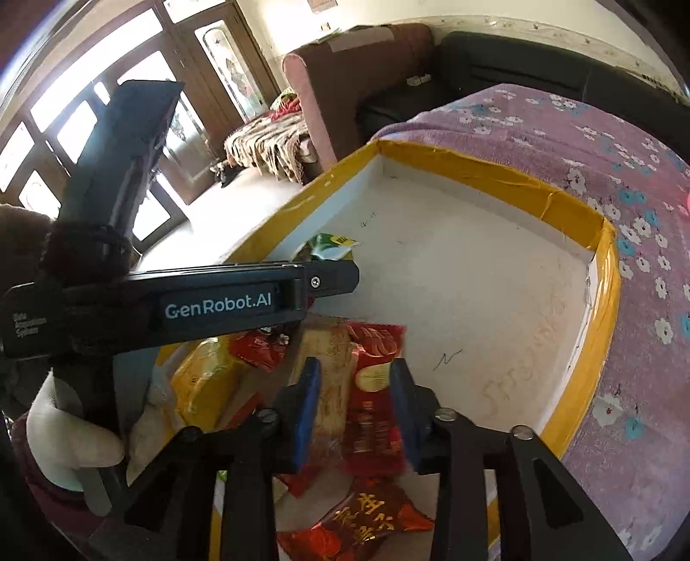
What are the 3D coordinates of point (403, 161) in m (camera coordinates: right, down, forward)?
(0.048, -0.127, 0.223)

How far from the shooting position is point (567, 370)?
0.112m

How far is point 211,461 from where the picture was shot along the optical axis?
6.0cm

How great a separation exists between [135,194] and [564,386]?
0.715ft

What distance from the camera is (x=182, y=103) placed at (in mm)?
1725

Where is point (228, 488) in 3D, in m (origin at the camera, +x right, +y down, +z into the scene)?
(-0.029, 0.046, 0.046)

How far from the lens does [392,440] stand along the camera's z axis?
11.7 cm

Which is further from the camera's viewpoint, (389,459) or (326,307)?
(326,307)

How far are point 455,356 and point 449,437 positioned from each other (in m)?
0.081

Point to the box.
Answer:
[573, 209]

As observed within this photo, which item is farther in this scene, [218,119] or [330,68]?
[218,119]

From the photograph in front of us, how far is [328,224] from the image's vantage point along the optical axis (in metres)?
0.229

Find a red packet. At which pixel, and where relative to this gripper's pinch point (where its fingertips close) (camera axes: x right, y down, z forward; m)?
(375, 389), offset (0.012, 0.012, 0.005)

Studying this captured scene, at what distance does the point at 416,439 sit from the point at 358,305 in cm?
11.5

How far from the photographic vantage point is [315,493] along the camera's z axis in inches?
4.64

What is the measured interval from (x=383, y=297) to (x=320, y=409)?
8.3 centimetres

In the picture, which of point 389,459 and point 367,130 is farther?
point 367,130

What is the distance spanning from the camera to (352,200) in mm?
237

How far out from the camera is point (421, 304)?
0.166 meters
